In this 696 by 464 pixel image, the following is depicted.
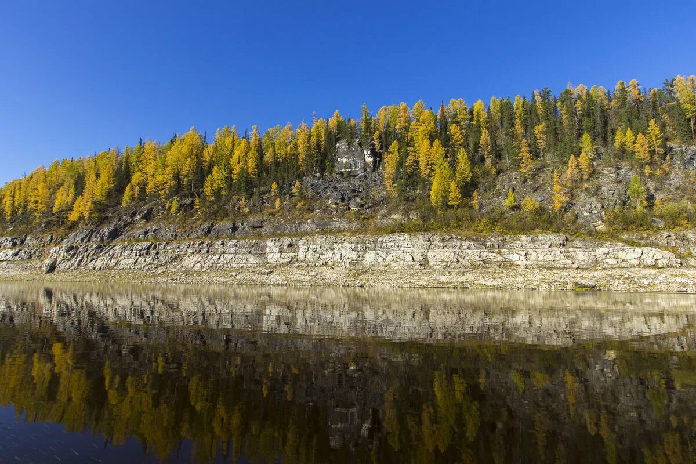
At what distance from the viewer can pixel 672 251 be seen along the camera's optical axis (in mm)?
49031

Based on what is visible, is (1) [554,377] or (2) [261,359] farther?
(2) [261,359]

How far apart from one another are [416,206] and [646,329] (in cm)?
5958

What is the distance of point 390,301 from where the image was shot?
112ft

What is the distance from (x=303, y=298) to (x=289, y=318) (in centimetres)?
1319

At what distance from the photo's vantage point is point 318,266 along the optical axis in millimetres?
63406

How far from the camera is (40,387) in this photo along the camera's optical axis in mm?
10453

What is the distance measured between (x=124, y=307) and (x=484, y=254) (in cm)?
5217

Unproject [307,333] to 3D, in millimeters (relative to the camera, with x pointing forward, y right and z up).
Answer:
(19031, -2392, -5920)

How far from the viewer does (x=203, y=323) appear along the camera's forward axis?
21.6 metres

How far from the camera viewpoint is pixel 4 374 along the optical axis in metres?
11.6

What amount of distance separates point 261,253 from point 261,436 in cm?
6415

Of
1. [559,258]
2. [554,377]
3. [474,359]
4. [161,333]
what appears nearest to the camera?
[554,377]

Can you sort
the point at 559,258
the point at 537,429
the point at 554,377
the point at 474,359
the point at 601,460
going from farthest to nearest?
1. the point at 559,258
2. the point at 474,359
3. the point at 554,377
4. the point at 537,429
5. the point at 601,460

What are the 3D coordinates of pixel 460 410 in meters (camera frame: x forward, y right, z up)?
(8.75, 3.02, -4.81)

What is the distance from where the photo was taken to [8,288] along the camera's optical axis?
5112 cm

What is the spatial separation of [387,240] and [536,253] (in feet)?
84.8

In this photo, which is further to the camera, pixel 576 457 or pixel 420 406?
pixel 420 406

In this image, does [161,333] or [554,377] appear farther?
[161,333]

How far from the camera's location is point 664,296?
3781 centimetres

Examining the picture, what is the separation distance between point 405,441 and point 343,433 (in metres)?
1.47

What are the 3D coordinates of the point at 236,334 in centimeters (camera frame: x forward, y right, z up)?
(1848, -634, -582)

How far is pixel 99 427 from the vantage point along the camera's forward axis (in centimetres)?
806
